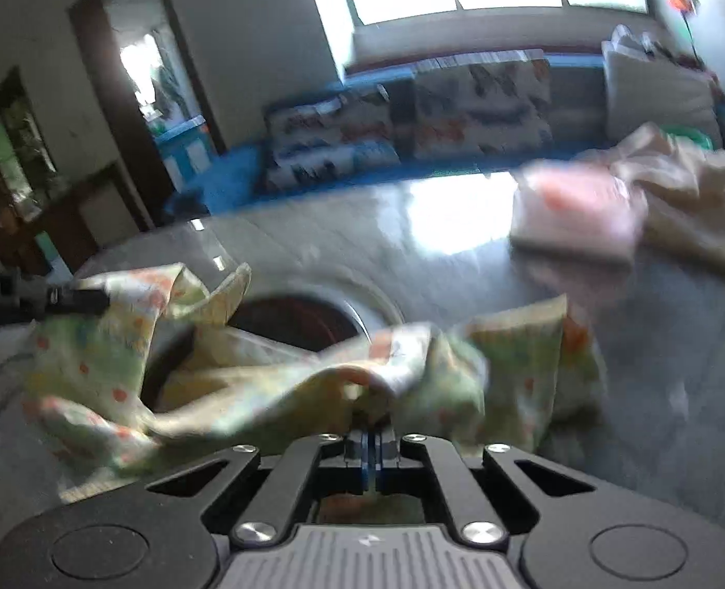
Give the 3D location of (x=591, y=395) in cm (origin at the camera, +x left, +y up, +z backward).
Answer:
(-13.5, -5.7, -19.3)

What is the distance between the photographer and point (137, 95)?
2.33 meters

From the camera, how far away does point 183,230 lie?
0.63m

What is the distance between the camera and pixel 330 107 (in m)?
1.69

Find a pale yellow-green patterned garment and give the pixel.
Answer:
[244, 382]

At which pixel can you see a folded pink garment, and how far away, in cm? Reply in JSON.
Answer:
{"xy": [577, 216], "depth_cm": 30.0}

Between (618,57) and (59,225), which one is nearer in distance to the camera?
(618,57)

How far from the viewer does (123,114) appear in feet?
7.39

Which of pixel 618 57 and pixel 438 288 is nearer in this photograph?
pixel 438 288

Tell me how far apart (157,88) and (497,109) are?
3867mm

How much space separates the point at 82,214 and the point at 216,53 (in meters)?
1.82

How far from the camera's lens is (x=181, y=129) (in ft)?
10.53

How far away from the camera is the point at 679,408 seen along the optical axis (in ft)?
0.56

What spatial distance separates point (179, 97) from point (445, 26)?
134.20 inches

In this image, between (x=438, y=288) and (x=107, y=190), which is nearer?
(x=438, y=288)

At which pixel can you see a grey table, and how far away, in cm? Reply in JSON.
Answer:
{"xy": [654, 382], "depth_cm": 19.2}

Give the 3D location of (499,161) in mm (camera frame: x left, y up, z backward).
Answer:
(-545, 545, -1419)

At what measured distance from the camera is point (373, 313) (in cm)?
31.6

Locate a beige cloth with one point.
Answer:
(696, 201)

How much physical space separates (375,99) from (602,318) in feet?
5.50

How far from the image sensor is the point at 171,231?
2.115 feet
